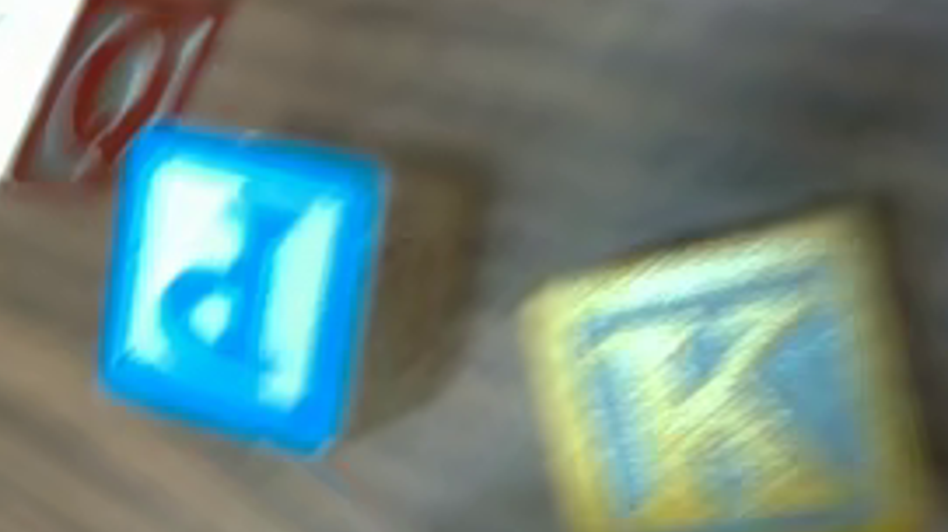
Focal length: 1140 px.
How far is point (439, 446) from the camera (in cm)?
14.5
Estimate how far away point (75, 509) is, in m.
0.171
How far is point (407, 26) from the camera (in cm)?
13.8
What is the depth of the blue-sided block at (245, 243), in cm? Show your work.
True size: about 3.1 cm
Edges: (214, 429), (263, 139)
Size in the image = sqrt((263 - 214)^2 + (429 - 139)^2) = 294 px
Depth = focal length * true size / size in the image = 1140 * 3.1 / 294 = 12.0 cm
